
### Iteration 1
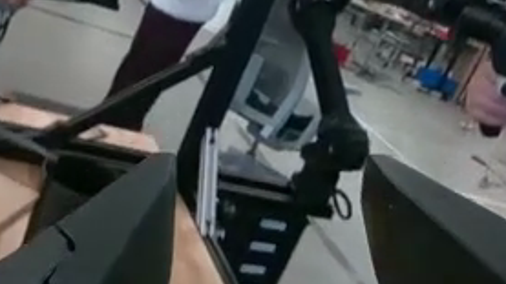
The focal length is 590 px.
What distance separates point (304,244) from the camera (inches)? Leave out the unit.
109.6

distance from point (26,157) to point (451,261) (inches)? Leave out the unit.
30.0


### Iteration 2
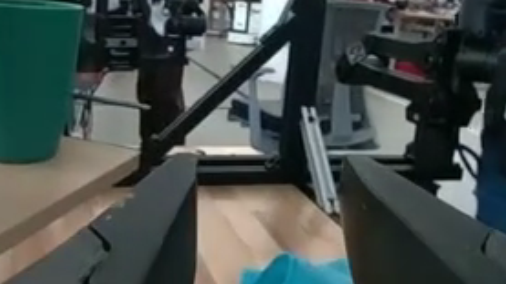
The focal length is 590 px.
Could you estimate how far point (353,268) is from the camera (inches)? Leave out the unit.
4.0

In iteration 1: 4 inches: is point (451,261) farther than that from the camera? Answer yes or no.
No.

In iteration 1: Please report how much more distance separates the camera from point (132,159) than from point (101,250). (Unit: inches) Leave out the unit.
31.9

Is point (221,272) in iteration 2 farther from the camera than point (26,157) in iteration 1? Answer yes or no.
No.

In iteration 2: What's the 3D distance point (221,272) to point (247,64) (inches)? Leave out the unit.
11.9

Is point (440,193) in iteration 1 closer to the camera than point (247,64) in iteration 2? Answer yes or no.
Yes.

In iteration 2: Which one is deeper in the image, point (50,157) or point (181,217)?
point (50,157)

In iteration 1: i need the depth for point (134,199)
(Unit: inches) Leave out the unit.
3.3

